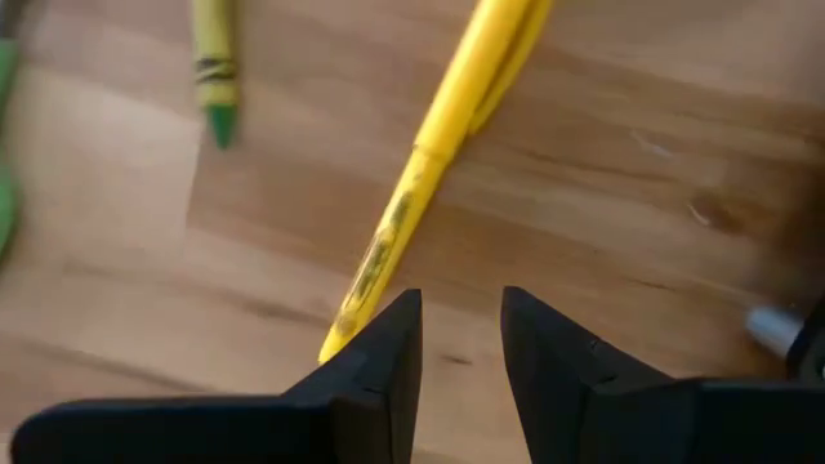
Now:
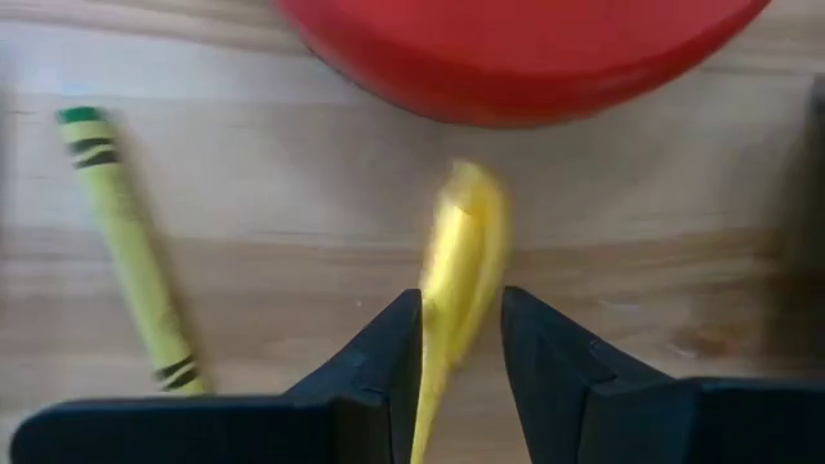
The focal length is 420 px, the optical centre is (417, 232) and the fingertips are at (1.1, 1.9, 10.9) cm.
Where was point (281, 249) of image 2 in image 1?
out of view
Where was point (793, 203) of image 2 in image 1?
out of view
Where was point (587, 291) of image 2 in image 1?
[624, 121]
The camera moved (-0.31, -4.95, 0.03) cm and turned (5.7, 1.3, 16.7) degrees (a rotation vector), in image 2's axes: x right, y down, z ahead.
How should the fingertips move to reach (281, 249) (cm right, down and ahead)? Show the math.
Same point in image 1: out of view, so can't triangulate
Depth by eye ≈ 11.3 cm
Right of the camera = (x - centre x) * depth / focal length = (281 - 417) * 11.3 / 420 = -3.7 cm
Down from the camera = (y - centre y) * depth / focal length = (249 - 232) * 11.3 / 420 = 0.5 cm
From the fingertips = (right, down, depth) - fingertips = (-3.7, 0.5, 11.3) - (1.1, 1.9, 10.9) = (-4.8, -1.4, 0.4) cm
Would the fingertips close on that exact spot? maybe
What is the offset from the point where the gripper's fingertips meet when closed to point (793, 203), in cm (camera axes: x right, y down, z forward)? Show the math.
Same point in image 1: out of view, so can't triangulate
Depth by eye ≈ 11.6 cm
Right of the camera = (x - centre x) * depth / focal length = (793 - 417) * 11.6 / 420 = 10.4 cm
Down from the camera = (y - centre y) * depth / focal length = (203 - 232) * 11.6 / 420 = -0.8 cm
From the fingertips = (right, down, depth) - fingertips = (10.4, -0.8, 11.6) - (1.1, 1.9, 10.9) = (9.3, -2.7, 0.7) cm
Would the fingertips close on that exact spot? no
